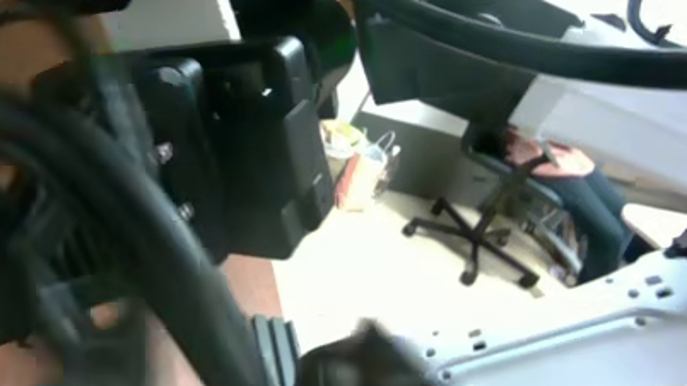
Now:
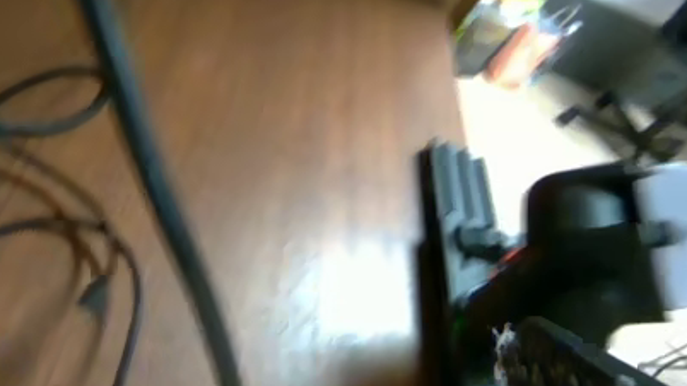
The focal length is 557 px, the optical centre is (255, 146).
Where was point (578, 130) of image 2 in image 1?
[422, 237]
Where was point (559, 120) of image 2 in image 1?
[405, 231]
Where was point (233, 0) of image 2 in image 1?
hidden
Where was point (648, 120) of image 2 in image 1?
[476, 217]
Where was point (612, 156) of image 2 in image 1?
[456, 255]
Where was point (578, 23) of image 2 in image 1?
[397, 146]
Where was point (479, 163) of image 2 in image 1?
[288, 325]
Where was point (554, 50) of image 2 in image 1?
[385, 171]
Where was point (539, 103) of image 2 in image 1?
[386, 218]
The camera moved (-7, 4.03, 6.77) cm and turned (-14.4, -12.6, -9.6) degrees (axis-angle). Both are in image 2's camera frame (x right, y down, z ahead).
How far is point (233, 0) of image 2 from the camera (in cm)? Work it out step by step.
In image 1: hidden, so can't triangulate
Depth by eye ≈ 62.1 cm
